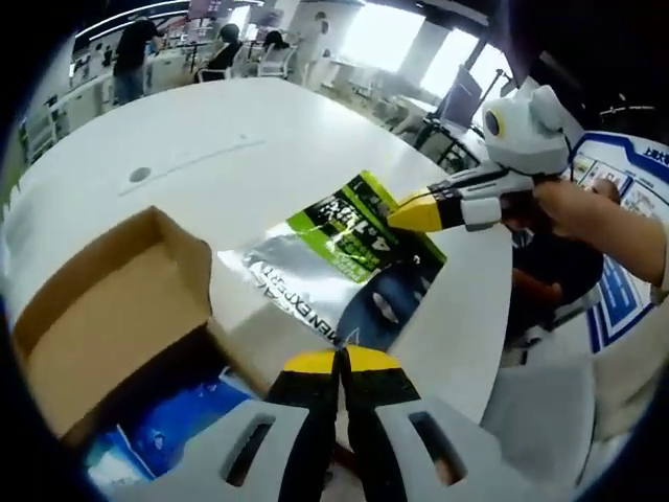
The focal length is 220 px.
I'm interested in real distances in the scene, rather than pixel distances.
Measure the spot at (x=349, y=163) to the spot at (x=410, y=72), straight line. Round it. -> about 4.50 meters
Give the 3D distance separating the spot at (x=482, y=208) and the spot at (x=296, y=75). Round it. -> about 3.74 meters
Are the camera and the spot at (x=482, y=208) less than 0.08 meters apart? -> no
